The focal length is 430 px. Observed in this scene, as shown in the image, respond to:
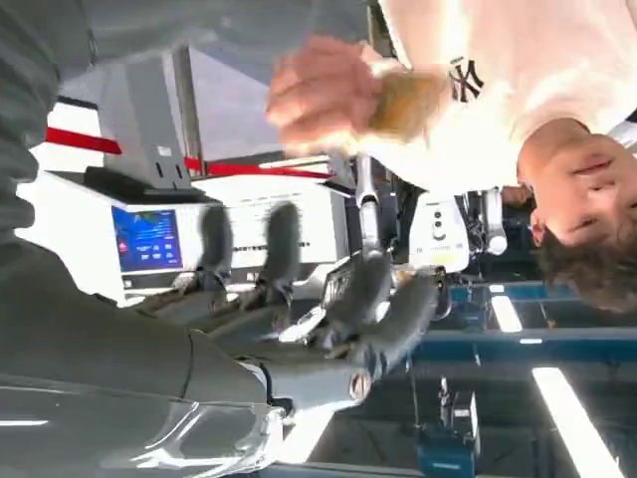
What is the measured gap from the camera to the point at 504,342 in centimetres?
365.6

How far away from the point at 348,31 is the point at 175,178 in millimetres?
2066

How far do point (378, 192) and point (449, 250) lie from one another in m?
0.420

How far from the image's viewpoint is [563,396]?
110.71 inches

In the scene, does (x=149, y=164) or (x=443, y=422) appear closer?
(x=149, y=164)

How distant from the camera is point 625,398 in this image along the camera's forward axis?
3150 millimetres

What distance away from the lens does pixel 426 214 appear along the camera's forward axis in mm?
1883

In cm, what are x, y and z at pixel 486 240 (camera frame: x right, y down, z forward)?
(77.6, 0.7, 197.5)

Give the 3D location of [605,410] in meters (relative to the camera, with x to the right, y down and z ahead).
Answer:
(2.098, 1.255, 3.065)

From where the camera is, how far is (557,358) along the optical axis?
3658 mm

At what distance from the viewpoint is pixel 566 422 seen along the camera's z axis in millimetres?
2507

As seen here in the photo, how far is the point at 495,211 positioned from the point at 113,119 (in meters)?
1.585

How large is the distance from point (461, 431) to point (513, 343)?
1978mm

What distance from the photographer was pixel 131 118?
4.220ft

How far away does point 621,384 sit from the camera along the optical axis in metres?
3.303
